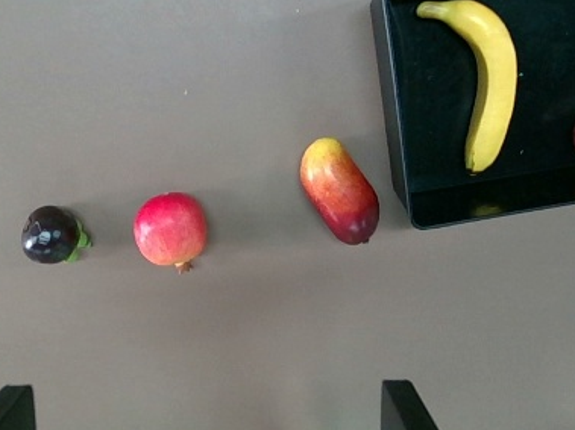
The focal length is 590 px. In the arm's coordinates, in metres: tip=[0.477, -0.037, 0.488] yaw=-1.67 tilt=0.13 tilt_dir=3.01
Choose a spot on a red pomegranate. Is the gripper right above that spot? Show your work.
Red pomegranate: pixel (170, 229)
Where the gripper would land: (241, 135)
Offset right in the picture ≈ -0.074 m
Offset up in the picture ≈ -0.087 m
Picture right, in the arm's axes = (cos(yaw), sin(yaw)) = (cos(-1.67), sin(-1.67)) = (-0.099, -0.995)
Picture up, in the arm's axes = (-sin(yaw), cos(yaw)) = (0.995, -0.099)
Move = offset right · picture right + offset up · picture up = -0.074 · (-0.099, -0.995) + (-0.087) · (0.995, -0.099) = (-0.079, 0.082) m
Goal = tip + move = (0.477, -0.037) + (-0.079, 0.082) = (0.398, 0.045) m
Distance to move = √((-0.079)² + 0.082²) = 0.114 m
Lined up (within 0.02 m)? 0.114 ≥ 0.02, so no
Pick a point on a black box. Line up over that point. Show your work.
Black box: pixel (398, 106)
Where the gripper would land: (241, 135)
Offset right in the picture ≈ 0.150 m
Offset up in the picture ≈ 0.037 m
Picture right, in the arm's axes = (cos(yaw), sin(yaw)) = (cos(-1.67), sin(-1.67)) = (-0.099, -0.995)
Picture up, in the arm's axes = (-sin(yaw), cos(yaw)) = (0.995, -0.099)
Move = offset right · picture right + offset up · picture up = 0.150 · (-0.099, -0.995) + 0.037 · (0.995, -0.099) = (0.022, -0.153) m
Goal = tip + move = (0.477, -0.037) + (0.022, -0.153) = (0.499, -0.190) m
Distance to move = √(0.022² + (-0.153)²) = 0.155 m
Lined up to begin with (within 0.02 m)? 0.155 ≥ 0.02, so no
